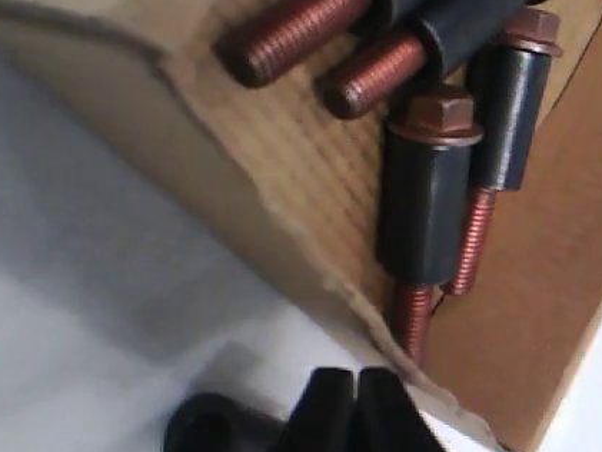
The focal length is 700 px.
Distance of the spot at (109, 308) from camera < 5 cm?
Answer: No.
dist the spot at (499, 159) to the spot at (89, 213)? Roughly is fine.
Answer: That's roughly 10 cm.
Find the distance between the spot at (464, 196) and the camera. Roughly is fine.
Answer: I'd estimate 16 cm.
Find the distance between the spot at (446, 385) and the spot at (109, 308). Roughly is fine.
Answer: They're about 10 cm apart.
So how far away from us is the spot at (446, 385) in this picture? Roughly is fine.
Answer: 18 cm or so.
in the picture how much farther away the spot at (499, 159) is than the spot at (89, 213)
Roughly is fine.
Answer: About 5 cm.
The spot at (425, 242) is less than 7 cm from camera, true?
Answer: No.
